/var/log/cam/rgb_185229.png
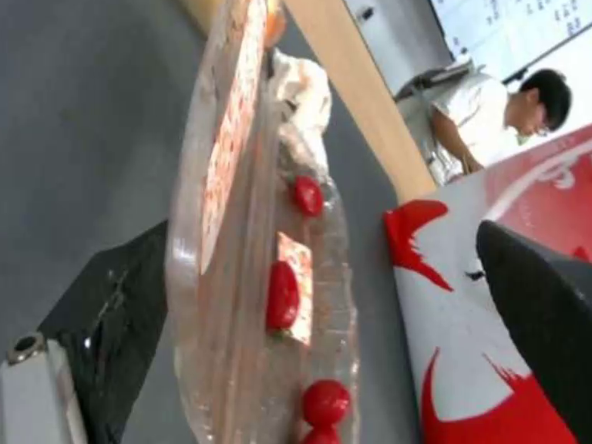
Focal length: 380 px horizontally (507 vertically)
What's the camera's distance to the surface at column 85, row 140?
174 millimeters
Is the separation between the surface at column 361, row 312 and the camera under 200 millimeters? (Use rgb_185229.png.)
No
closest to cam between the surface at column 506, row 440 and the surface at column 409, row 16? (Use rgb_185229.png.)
The surface at column 506, row 440
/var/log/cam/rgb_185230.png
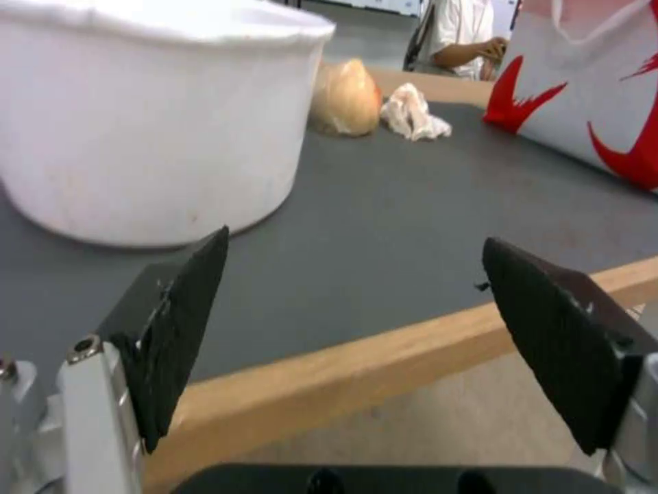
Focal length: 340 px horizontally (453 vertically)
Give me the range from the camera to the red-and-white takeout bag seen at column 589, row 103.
422 millimeters
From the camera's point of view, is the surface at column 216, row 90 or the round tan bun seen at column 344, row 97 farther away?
The round tan bun seen at column 344, row 97
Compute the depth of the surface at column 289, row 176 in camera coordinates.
236 millimeters
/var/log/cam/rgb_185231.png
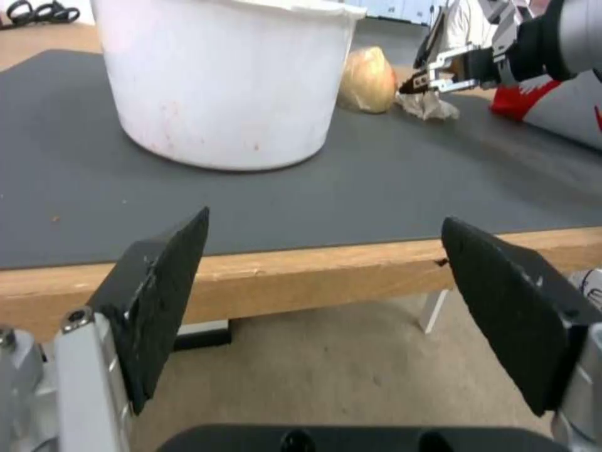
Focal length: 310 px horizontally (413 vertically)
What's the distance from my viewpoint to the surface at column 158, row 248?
95 millimeters
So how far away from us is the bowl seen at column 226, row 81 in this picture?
190 millimeters
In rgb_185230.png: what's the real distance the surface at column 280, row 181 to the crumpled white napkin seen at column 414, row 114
257 millimeters
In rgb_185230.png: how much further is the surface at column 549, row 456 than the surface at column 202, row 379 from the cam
869 millimeters
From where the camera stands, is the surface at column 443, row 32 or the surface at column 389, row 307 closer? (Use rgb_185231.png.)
The surface at column 389, row 307
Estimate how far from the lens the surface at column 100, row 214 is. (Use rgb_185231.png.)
172 millimeters
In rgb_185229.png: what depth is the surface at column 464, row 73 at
2077 millimeters
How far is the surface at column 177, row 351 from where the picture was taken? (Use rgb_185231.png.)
1041 millimeters
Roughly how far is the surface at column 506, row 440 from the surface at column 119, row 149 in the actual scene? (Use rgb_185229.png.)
338 millimeters
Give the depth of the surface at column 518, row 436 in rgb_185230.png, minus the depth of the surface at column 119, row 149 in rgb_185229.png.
853 millimeters
